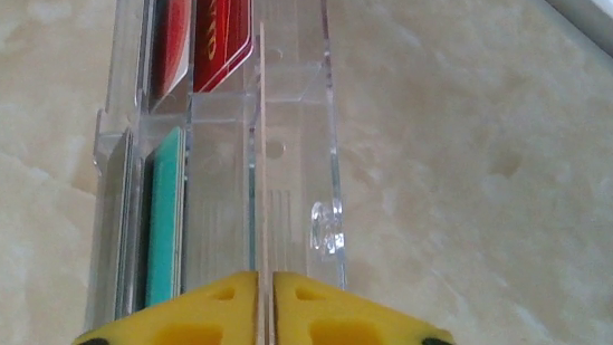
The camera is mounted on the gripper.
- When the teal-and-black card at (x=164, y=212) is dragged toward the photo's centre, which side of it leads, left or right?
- right
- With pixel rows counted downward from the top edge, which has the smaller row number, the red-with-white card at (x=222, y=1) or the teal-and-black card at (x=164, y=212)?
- the red-with-white card
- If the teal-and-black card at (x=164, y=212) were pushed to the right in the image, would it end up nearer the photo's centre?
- yes
